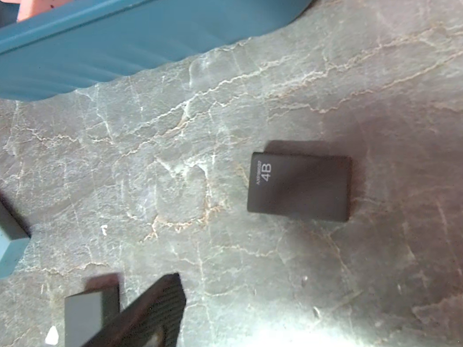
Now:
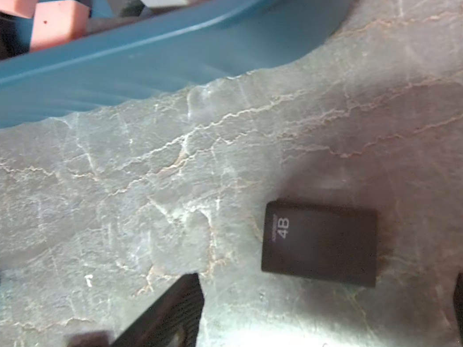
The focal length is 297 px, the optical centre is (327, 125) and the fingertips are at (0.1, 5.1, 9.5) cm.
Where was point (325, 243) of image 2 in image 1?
[304, 185]
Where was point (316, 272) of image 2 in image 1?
[295, 210]
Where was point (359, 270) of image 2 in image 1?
[333, 207]
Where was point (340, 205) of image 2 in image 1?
[317, 154]
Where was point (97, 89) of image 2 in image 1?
[109, 54]
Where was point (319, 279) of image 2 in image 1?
[299, 218]
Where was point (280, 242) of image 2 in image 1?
[263, 185]
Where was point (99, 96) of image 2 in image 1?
[113, 63]
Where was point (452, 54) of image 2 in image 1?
[417, 16]
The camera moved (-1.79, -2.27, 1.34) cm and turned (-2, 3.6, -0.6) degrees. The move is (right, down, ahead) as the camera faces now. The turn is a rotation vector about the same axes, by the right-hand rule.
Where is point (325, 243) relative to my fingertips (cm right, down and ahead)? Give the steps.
Match in image 1: (304, 185)
Lens distortion: small
Corrected for the turn = (304, 185) rotated by (2, -3.6, 0.6) degrees = (285, 174)
Parallax in y = 174 - 243 = -69 px
Pixels from centre = 174 - 125 = 49 px
Depth = (focal length * move down - pixels from centre * move ahead) / parallax = (297 * (-2.27) - 49 * 1.34) / (-69) = (-674.19 - 65.66) / (-69) = -739.85 / (-69) = 10.7 cm
Right of the camera ~ 0.0 cm
Down from the camera ~ 4.0 cm
From the fingertips = (right, down, depth) - fingertips = (0.0, 4.0, 10.7) - (0.1, 5.1, 9.5) = (-0.1, -1.1, 1.2) cm
If I closed now, would that point be between the fingertips? no
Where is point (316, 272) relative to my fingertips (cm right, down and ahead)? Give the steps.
Match in image 1: (295, 210)
Lens distortion: small
Corrected for the turn = (295, 210) rotated by (2, -3.6, 0.6) degrees = (276, 199)
Parallax in y = 199 - 272 = -73 px
Pixels from centre = 199 - 125 = 74 px
Depth = (focal length * move down - pixels from centre * move ahead) / parallax = (297 * (-2.27) - 74 * 1.34) / (-73) = (-674.19 - 99.16) / (-73) = -773.35 / (-73) = 10.6 cm
Right of the camera ~ -0.4 cm
Down from the camera ~ 4.9 cm
From the fingertips = (right, down, depth) - fingertips = (-0.4, 4.9, 10.6) - (0.1, 5.1, 9.5) = (-0.5, -0.2, 1.1) cm
If I closed now, would that point be between the fingertips? maybe
